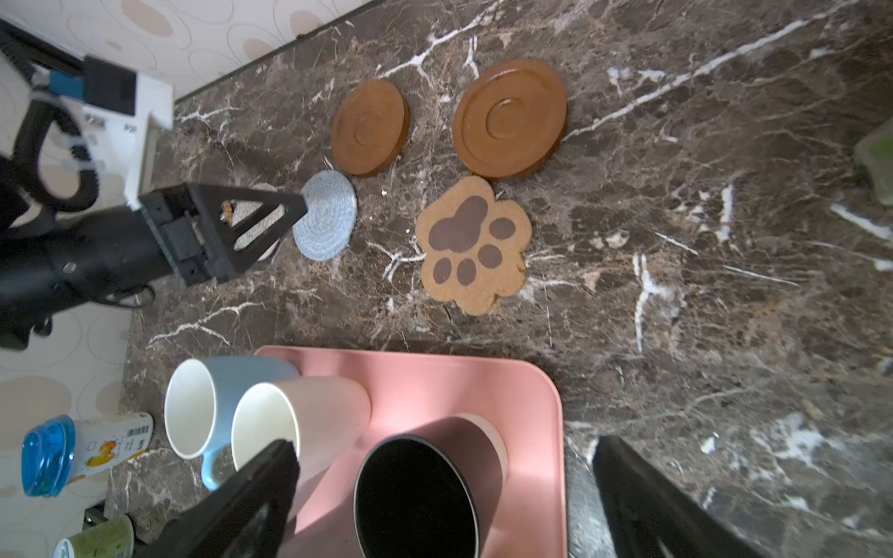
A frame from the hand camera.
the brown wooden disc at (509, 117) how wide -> 0.108 m
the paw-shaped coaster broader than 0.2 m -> no
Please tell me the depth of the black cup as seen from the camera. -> 0.267 m
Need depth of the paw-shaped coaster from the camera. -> 0.300 m
